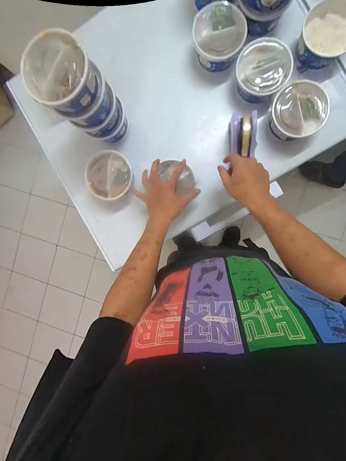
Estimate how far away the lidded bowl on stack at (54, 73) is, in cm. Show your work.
Endpoints: (59, 28), (59, 114)
True span ≈ 16.2 cm
Apparent span = 114 − 28 = 86 px
Focal length ≈ 220 px
Depth = focal length × true span / apparent span = 220 × 16.2 / 86 = 41.4 cm
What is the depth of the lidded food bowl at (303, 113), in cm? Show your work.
Endpoints: (270, 110), (330, 110)
True span ≈ 14.8 cm
Apparent span = 330 − 270 = 60 px
Depth = focal length × true span / apparent span = 220 × 14.8 / 60 = 54.3 cm
